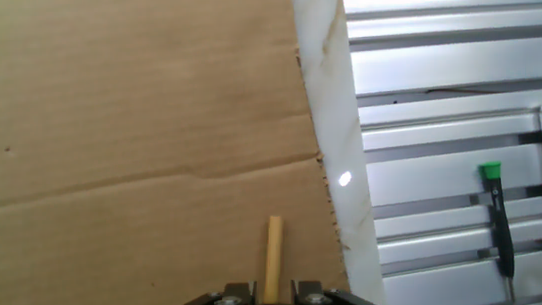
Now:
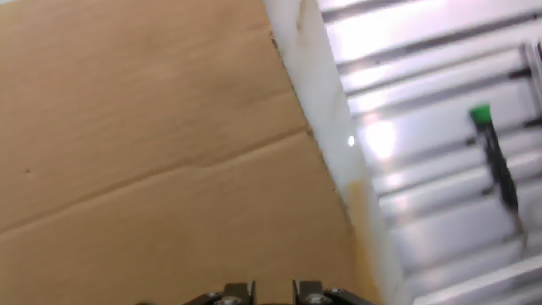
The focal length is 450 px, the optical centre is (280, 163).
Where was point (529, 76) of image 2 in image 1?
[540, 141]
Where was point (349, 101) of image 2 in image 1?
[363, 135]
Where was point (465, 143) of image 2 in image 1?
[469, 199]
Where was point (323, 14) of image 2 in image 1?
[350, 42]
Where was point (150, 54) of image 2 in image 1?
[166, 47]
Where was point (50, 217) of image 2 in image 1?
[18, 204]
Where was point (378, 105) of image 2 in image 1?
[389, 144]
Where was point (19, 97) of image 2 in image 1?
[11, 65]
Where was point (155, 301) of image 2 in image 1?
out of view
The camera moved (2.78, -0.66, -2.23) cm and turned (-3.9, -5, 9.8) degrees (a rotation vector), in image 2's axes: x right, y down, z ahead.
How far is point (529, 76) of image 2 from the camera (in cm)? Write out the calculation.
In image 1: (540, 141)
Lens distortion: small
With the camera's turn undone = (540, 141) rotated by (3.9, 5, -9.8) degrees = (587, 58)
Disparity in x = 587 - 529 = 58 px
Pixels from centre = 587 - 280 = 307 px
Depth = (focal length * move right - pixels from centre * move ahead) / disparity = (450 * 2.78 - 307 * (-2.23)) / 58 = (1251 - (-684.61)) / 58 = 1935.61 / 58 = 33.4 cm
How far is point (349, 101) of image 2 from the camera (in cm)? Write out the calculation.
In image 1: (363, 135)
Lens distortion: small
With the camera's turn undone = (363, 135) rotated by (3.9, 5, -9.8) degrees = (396, 86)
Disparity in x = 396 - 349 = 47 px
Pixels from centre = 396 - 280 = 116 px
Depth = (focal length * move right - pixels from centre * move ahead) / disparity = (450 * 2.78 - 116 * (-2.23)) / 47 = (1251 - (-258.68)) / 47 = 1509.68 / 47 = 32.1 cm
